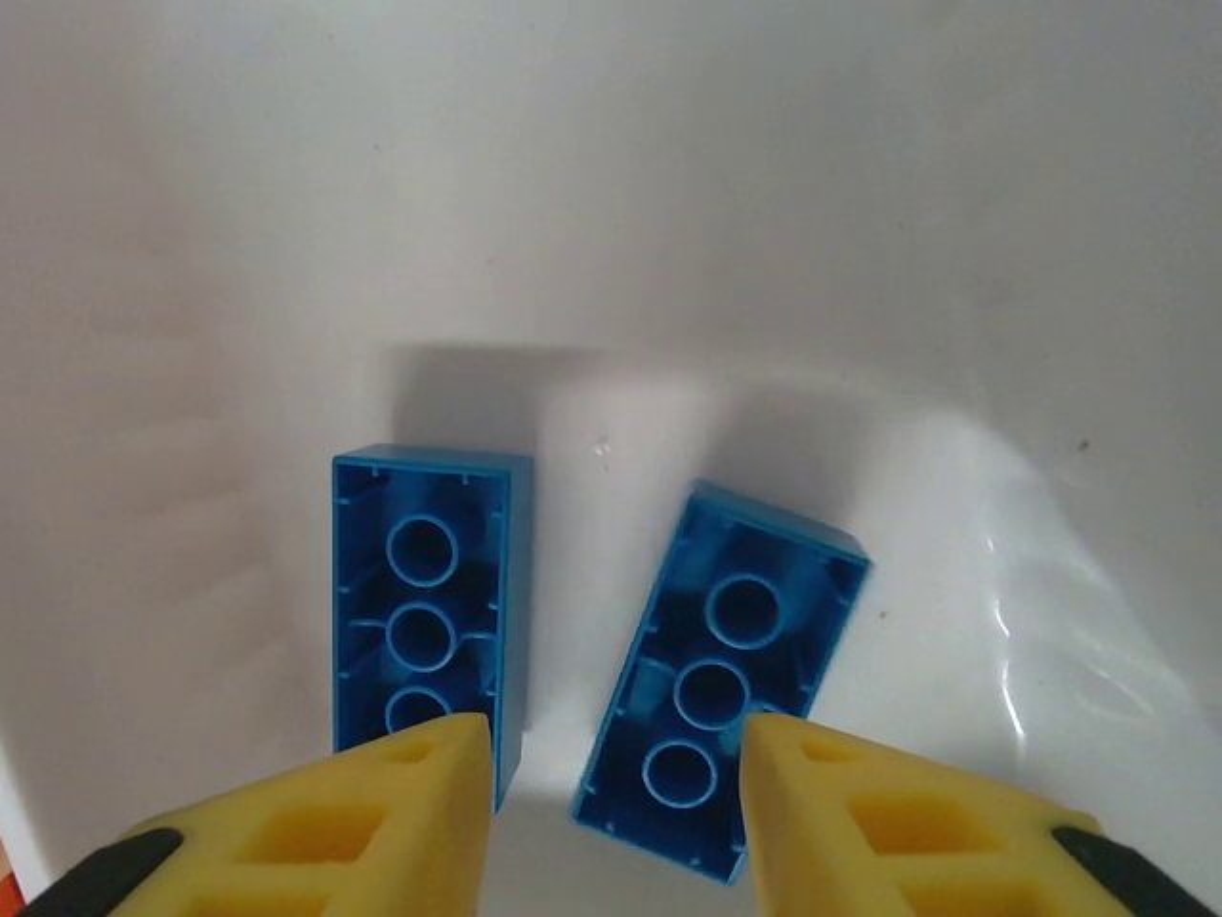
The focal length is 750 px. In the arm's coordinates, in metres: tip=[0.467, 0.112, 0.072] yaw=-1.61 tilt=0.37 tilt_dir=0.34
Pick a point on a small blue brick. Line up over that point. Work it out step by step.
Small blue brick: pixel (757, 587)
Where the gripper would land: (644, 648)
Gap right in the picture ≈ 0.019 m
Gap up in the picture ≈ 0.012 m
Picture right, in the arm's axes = (cos(yaw), sin(yaw)) = (cos(-1.61), sin(-1.61)) = (-0.039, -0.999)
Picture up, in the arm's axes = (-sin(yaw), cos(yaw)) = (0.999, -0.039)
Move = gap right × picture right + gap up × picture up = 0.019 × (-0.039, -0.999) + 0.012 × (0.999, -0.039) = (0.011, -0.019) m
New position = tip + move = (0.467, 0.112) + (0.011, -0.019) = (0.478, 0.093) m
Distance to move = √(0.011² + (-0.019)²) = 0.022 m
Lined up already (within 0.02 m)? 0.022 ≥ 0.02, so no
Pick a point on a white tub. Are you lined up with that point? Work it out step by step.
White tub: pixel (863, 262)
Where the gripper would land: (644, 648)
Gap right in the picture ≈ 0.038 m
Gap up in the picture ≈ 0.068 m
Picture right, in the arm's axes = (cos(yaw), sin(yaw)) = (cos(-1.61), sin(-1.61)) = (-0.039, -0.999)
Picture up, in the arm's axes = (-sin(yaw), cos(yaw)) = (0.999, -0.039)
Move = gap right × picture right + gap up × picture up = 0.038 × (-0.039, -0.999) + 0.068 × (0.999, -0.039) = (0.066, -0.041) m
New position = tip + move = (0.467, 0.112) + (0.066, -0.041) = (0.533, 0.071) m
Distance to move = √(0.066² + (-0.041)²) = 0.078 m
Lined up (within 0.02 m)? 0.078 ≥ 0.02, so no
